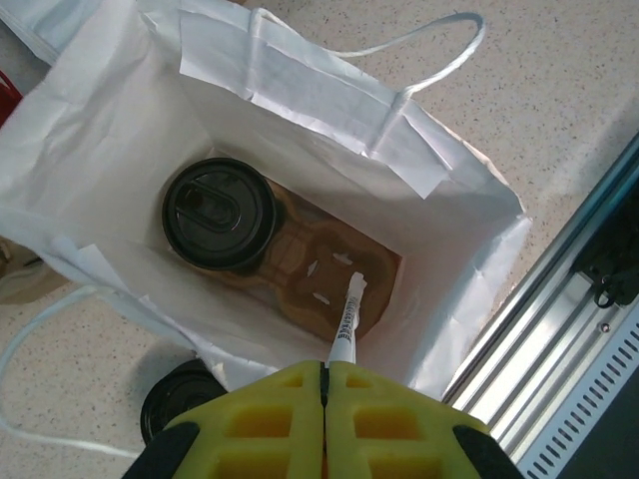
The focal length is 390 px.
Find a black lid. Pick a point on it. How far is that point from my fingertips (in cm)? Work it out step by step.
Where the fingertips would meet: pixel (324, 381), depth ≈ 9.3 cm
Black lid: pixel (218, 212), depth ≈ 29.3 cm
Forward = object depth − fingertip depth = 29.3 − 9.3 = 20.0 cm
Right of the fingertips ≈ -7.7 cm
Down from the fingertips ≈ -5.4 cm
Total distance = √(forward² + right² + down²) = √(20.0² + (-7.7)² + (-5.4)²) = 22.1 cm
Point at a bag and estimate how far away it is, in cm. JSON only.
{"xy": [170, 87], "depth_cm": 23.9}
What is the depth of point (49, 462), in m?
0.39
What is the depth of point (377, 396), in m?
0.07
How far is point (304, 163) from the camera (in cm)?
28.8
